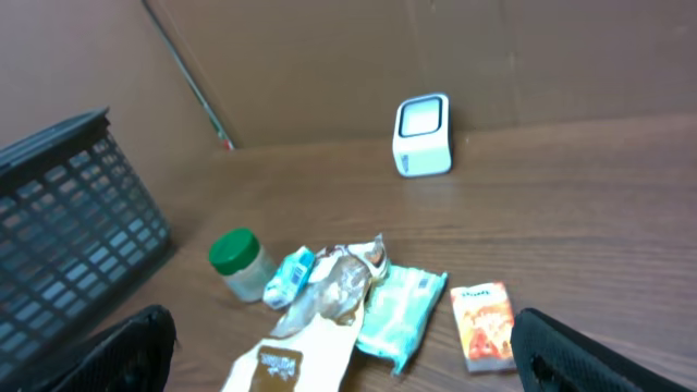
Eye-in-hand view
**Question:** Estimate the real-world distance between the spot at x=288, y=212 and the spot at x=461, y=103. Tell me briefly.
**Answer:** Close to 367 millimeters.

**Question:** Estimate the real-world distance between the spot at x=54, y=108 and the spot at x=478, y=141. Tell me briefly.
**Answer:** Close to 957 millimeters.

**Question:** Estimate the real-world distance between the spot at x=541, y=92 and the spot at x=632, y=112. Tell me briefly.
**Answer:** Close to 122 millimeters.

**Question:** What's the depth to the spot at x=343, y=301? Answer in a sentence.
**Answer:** The depth is 381 millimeters.

